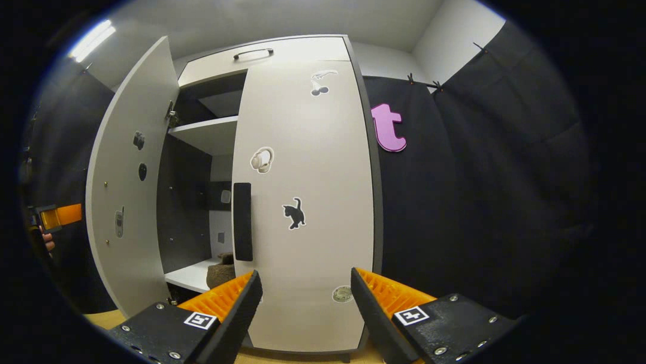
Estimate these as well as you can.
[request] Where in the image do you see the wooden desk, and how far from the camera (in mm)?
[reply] The camera can't see the wooden desk from here.
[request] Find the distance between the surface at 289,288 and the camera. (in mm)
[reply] About 276 mm.
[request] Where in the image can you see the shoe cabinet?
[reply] 265,54
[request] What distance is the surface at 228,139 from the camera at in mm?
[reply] About 500 mm from the camera.
